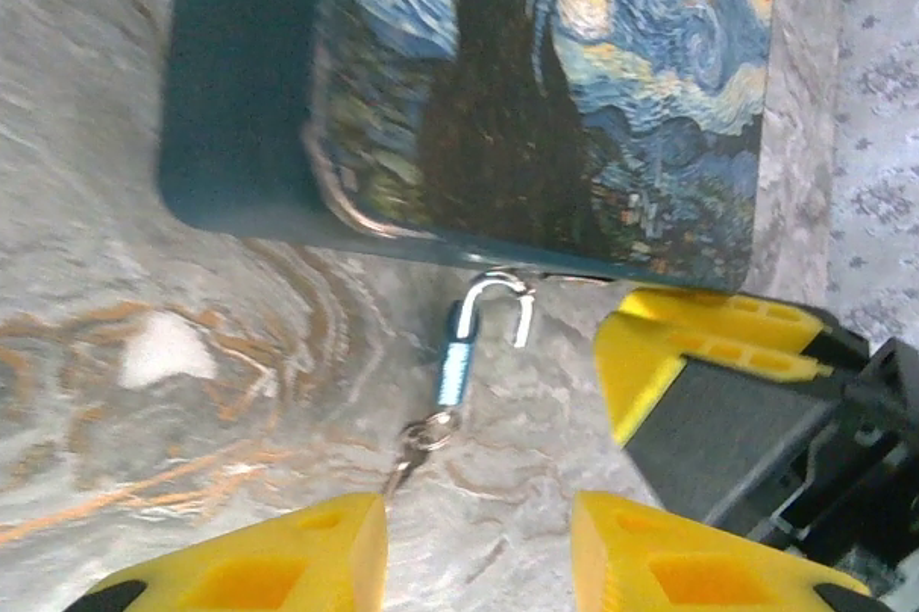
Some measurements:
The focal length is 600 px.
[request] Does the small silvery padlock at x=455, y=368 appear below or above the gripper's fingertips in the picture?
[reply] In the picture, the small silvery padlock at x=455, y=368 is above the gripper's fingertips.
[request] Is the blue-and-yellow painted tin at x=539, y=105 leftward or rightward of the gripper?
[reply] The answer is right.
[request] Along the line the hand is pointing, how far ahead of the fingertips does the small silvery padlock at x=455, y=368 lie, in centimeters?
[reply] 10.9 cm forward.
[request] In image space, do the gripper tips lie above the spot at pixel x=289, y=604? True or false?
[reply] True.
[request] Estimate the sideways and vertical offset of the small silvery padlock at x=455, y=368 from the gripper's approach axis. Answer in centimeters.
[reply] You'd move 0.8 cm to the left and 3.9 cm down.
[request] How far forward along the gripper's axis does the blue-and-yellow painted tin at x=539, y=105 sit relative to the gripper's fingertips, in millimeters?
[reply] Around 55 mm forward.
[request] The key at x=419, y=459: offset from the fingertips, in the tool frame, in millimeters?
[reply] The fingertips will meet the key at x=419, y=459 after a gripper-frame move of 20 mm to the left, 64 mm down and 91 mm forward.
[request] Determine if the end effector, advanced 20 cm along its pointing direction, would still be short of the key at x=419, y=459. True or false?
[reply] False.
